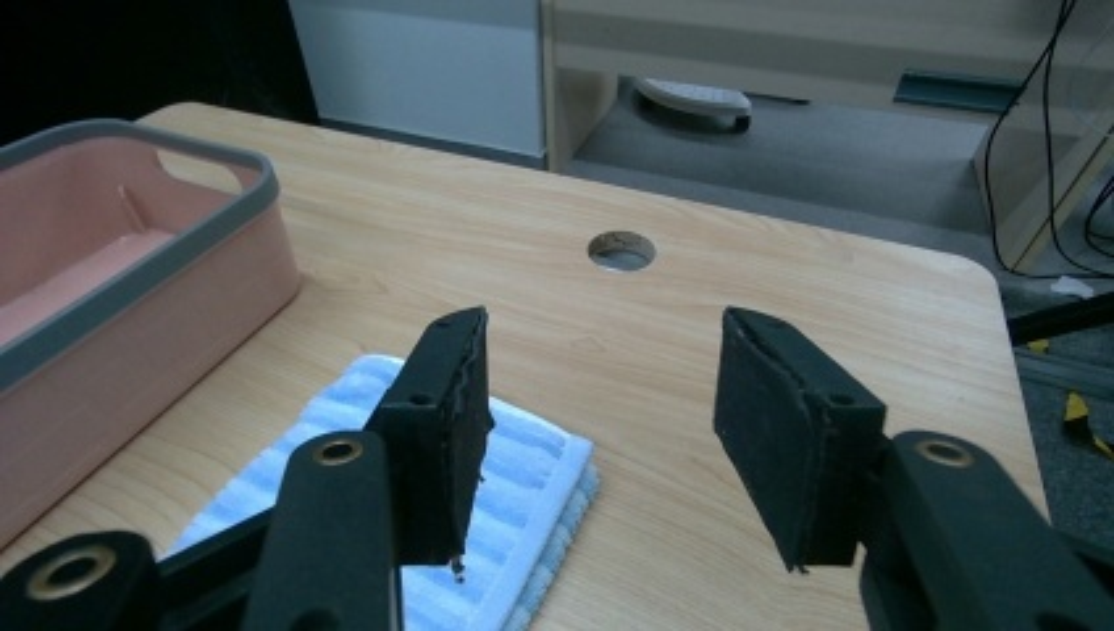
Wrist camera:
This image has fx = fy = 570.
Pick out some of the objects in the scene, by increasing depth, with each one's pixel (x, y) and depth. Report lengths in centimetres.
1. blue folded towel: [539, 482], 25.9 cm
2. pink plastic basket: [135, 258], 41.8 cm

